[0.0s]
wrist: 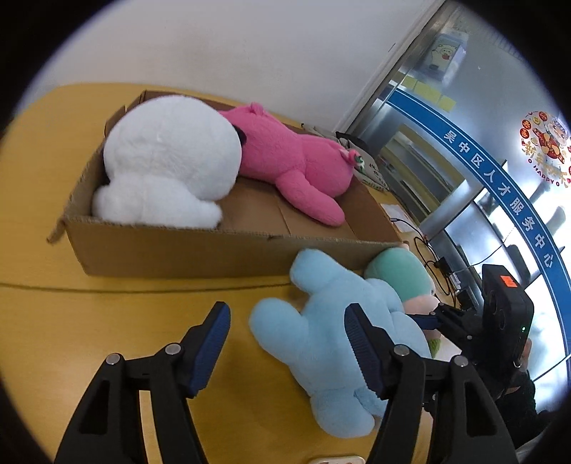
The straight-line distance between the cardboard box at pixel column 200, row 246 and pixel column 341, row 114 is 107.1 cm.
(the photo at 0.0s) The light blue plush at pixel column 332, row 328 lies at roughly 16.0 cm from the camera.
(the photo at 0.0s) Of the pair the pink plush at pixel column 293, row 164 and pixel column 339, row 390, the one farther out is the pink plush at pixel column 293, row 164.
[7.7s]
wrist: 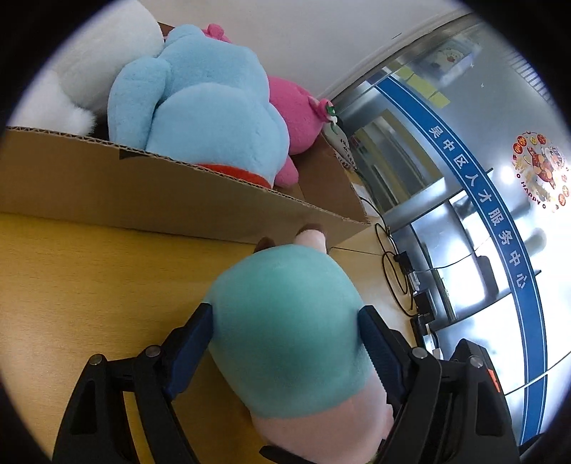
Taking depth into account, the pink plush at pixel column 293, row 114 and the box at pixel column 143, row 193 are 23.1 cm apart.
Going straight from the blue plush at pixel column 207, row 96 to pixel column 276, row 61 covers 83.1 cm.
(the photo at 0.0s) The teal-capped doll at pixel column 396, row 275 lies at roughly 26.3 cm from the camera.
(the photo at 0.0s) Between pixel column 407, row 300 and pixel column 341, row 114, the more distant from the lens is pixel column 341, row 114.
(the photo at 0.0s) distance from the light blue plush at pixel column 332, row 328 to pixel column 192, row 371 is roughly 11.9 cm
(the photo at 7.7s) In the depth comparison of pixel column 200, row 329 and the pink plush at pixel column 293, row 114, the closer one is pixel column 200, row 329.
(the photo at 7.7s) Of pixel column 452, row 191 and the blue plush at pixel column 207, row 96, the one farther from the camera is pixel column 452, row 191.
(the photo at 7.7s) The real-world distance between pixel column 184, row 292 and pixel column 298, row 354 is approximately 10.3 cm.
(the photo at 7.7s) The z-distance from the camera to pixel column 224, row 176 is 11.1 cm.
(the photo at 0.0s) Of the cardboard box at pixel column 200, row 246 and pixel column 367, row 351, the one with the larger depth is the cardboard box at pixel column 200, row 246.
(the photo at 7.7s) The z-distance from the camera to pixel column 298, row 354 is 9.2 cm.
